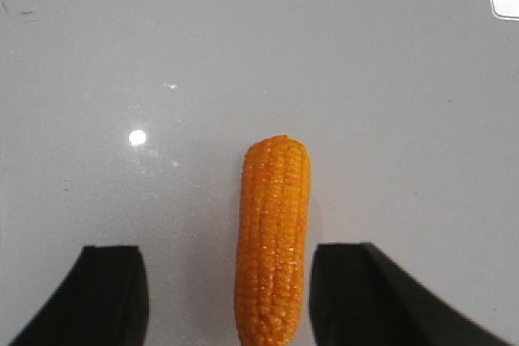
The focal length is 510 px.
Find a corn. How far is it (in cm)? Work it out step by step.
Location: (268, 292)
Edges: (238, 249), (304, 253)
Apparent size = √((304 − 238)² + (253 − 249)²) = 66 px
Actual size ≈ 3.8 cm
Depth = focal length × actual size ÷ apparent size = 510 × 3.8 ÷ 66 = 29.4 cm
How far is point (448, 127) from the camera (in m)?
0.372
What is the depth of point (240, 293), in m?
0.284
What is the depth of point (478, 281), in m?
0.317
